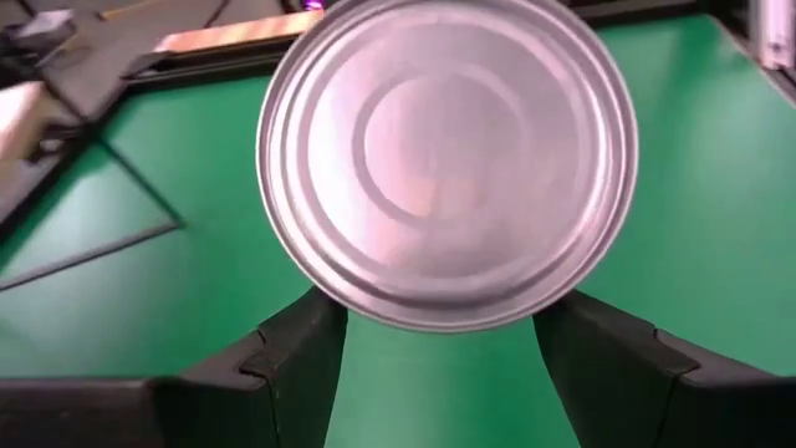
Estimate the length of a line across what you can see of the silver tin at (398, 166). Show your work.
True size ≈ 8.7 cm
Edges: (258, 166), (636, 166)
Size in pixels = 636 − 258 = 378 px
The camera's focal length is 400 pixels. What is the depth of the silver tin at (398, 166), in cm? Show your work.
Distance = focal length × true size / size in pixels = 400 × 8.7 / 378 = 9.2 cm
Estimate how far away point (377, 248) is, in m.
0.091
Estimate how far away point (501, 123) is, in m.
0.091
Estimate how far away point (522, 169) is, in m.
0.090
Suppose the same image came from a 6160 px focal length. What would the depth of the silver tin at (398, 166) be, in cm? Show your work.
Distance = focal length × true size / size in pixels = 6160 × 8.7 / 378 = 141.8 cm
